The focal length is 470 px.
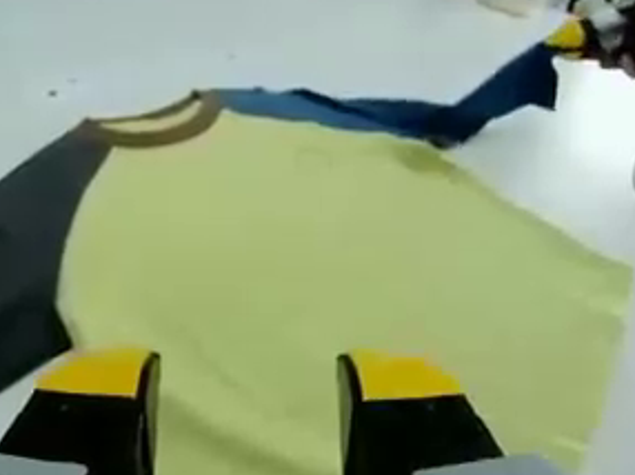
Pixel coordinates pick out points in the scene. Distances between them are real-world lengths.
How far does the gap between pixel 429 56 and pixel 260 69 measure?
1.009 ft

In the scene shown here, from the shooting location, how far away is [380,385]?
0.320ft

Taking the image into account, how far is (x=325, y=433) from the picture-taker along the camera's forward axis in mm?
218

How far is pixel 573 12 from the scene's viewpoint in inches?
70.66

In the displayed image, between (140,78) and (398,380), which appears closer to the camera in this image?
(398,380)

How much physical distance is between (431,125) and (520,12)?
102.1cm

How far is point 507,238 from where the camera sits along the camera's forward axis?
36.4 cm

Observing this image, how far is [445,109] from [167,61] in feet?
1.051

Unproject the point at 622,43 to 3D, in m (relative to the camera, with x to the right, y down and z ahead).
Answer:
(0.360, -0.196, 0.426)

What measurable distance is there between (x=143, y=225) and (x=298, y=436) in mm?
166

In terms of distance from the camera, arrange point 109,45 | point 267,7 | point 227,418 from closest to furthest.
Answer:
point 227,418 < point 109,45 < point 267,7

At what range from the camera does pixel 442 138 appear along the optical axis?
1.562 ft

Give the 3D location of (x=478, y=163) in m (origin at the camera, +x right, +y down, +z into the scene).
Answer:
(0.164, -0.069, 0.457)

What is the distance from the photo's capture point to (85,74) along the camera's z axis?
438 millimetres

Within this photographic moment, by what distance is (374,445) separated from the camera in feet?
0.258

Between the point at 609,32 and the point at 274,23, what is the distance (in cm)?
49.1

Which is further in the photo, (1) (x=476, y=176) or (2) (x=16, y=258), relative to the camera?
(1) (x=476, y=176)

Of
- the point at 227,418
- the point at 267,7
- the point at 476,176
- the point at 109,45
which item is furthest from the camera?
the point at 267,7

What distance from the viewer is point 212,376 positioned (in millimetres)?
227

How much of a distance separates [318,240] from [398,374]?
0.724ft

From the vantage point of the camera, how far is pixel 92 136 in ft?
1.145

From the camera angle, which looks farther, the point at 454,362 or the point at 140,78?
the point at 140,78

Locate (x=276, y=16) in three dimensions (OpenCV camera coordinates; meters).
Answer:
(-0.062, -0.359, 0.710)
